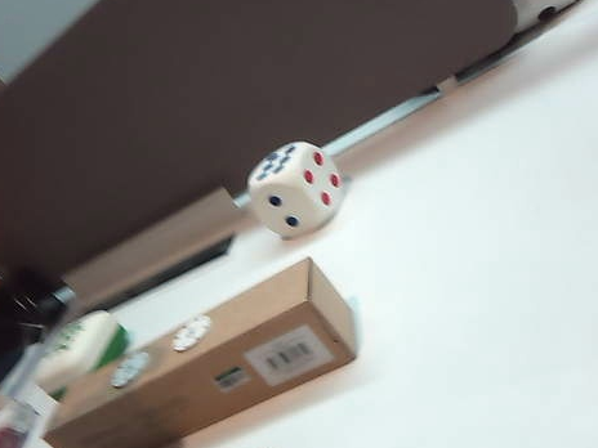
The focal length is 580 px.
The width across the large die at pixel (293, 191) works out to 11.1 cm.
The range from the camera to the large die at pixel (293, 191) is 64.4 cm.
